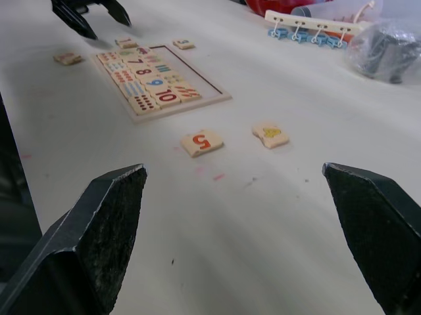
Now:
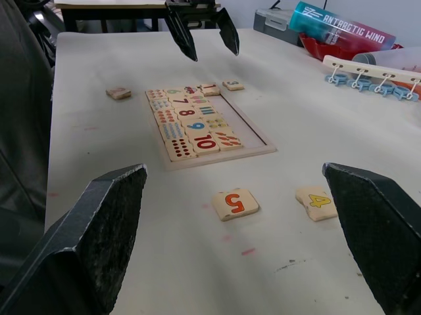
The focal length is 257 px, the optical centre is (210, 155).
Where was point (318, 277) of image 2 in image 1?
[276, 187]
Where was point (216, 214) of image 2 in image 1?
[186, 153]
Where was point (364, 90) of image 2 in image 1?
[303, 42]
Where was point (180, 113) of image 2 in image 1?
[137, 72]
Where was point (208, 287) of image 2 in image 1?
[189, 206]
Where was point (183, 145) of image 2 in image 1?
[146, 100]
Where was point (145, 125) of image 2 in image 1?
[104, 86]
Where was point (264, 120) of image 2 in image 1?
[217, 73]
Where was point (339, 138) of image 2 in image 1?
[284, 83]
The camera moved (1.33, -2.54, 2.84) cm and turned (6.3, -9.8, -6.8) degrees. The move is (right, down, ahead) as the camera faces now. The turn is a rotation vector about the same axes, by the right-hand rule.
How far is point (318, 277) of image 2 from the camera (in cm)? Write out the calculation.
Match in image 1: (276, 187)
Lens distortion: small
With the camera's turn undone = (276, 187) rotated by (-6.3, 9.8, 6.8) degrees = (321, 230)
Parallax in y = 230 - 277 = -47 px
Pixels from centre = 230 - 155 = 75 px
Depth = (focal length * move down - pixels from centre * move ahead) / parallax = (257 * (-2.54) - 75 * 2.84) / (-47) = (-652.78 - 213) / (-47) = -865.78 / (-47) = 18.4 cm
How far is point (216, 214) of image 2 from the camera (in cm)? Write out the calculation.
Match in image 1: (186, 153)
Lens distortion: small
With the camera's turn undone = (186, 153) rotated by (-6.3, 9.8, 6.8) degrees = (229, 181)
Parallax in y = 181 - 214 = -33 px
Pixels from centre = 181 - 155 = 26 px
Depth = (focal length * move down - pixels from centre * move ahead) / parallax = (257 * (-2.54) - 26 * 2.84) / (-33) = (-652.78 - 73.84) / (-33) = -726.62 / (-33) = 22.0 cm
